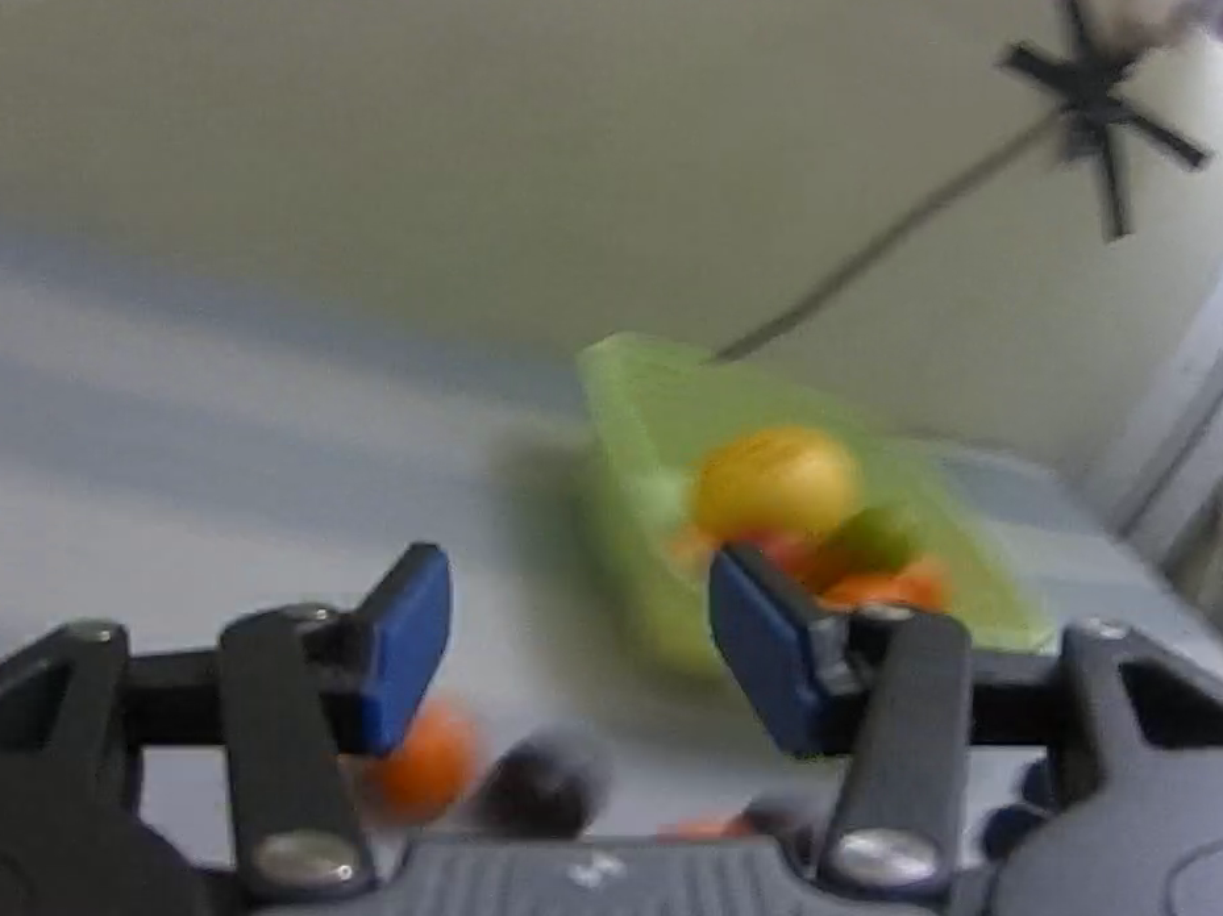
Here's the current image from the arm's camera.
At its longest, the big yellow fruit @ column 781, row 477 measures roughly 6.2 cm.
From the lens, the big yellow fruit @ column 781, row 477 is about 35.0 cm away.
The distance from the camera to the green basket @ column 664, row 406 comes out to 42.6 cm.
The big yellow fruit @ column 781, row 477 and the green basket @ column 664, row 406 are 8.8 cm apart.
